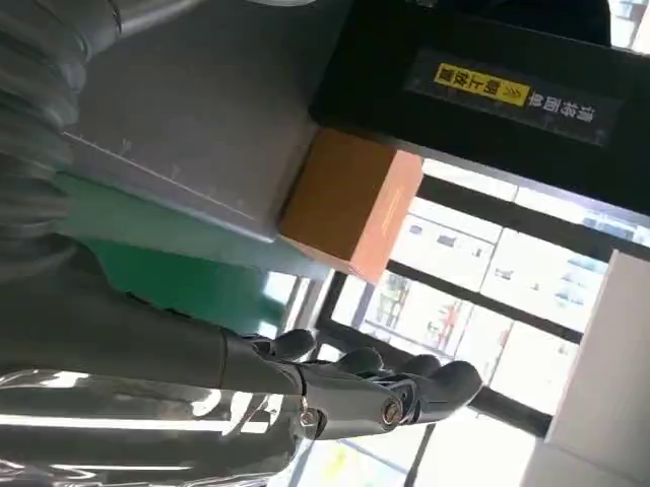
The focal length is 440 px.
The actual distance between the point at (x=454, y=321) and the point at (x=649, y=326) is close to 83cm.
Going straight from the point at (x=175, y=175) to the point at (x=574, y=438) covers 194cm.
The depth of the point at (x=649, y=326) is 168cm.
